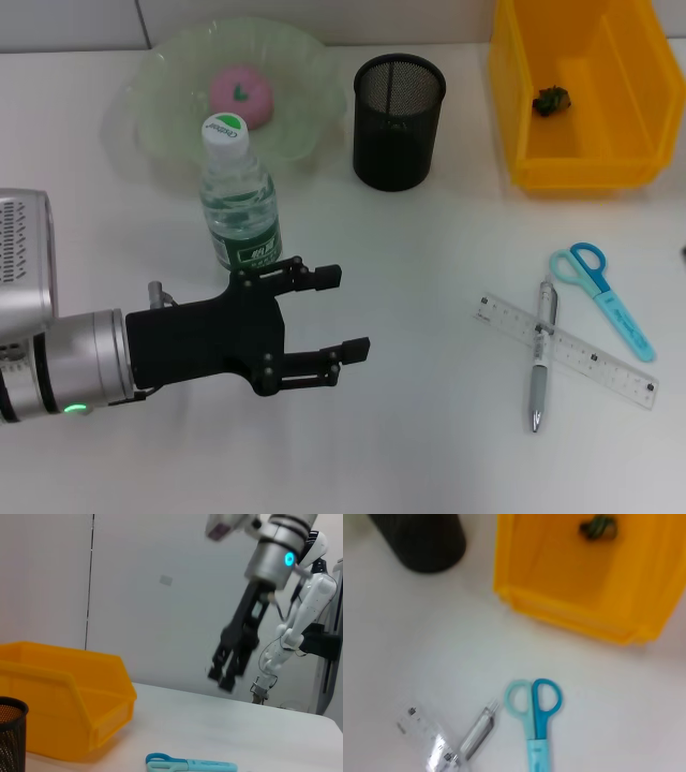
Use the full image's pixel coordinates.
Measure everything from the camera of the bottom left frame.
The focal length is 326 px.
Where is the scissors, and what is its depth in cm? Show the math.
Pixel: (187, 764)
Endpoints: (145, 762), (230, 762)
Size in the image = 230 - 145 = 85 px
True size ~ 11.8 cm
Distance = focal length * true size / size in the image = 326 * 11.8 / 85 = 45.3 cm
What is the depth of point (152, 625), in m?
0.818
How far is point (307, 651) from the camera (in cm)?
189.3
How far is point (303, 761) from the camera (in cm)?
49.3
